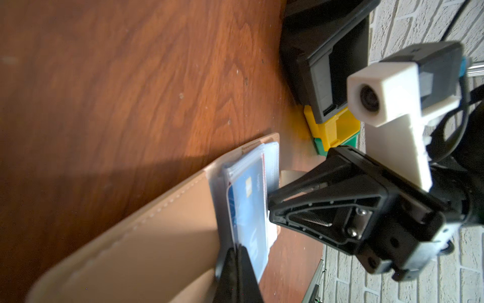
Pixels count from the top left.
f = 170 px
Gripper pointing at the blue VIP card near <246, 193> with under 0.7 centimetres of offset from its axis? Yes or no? no
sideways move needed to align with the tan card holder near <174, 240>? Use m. 0.025 metres left
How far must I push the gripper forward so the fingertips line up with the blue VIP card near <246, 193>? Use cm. 3.1 centimetres
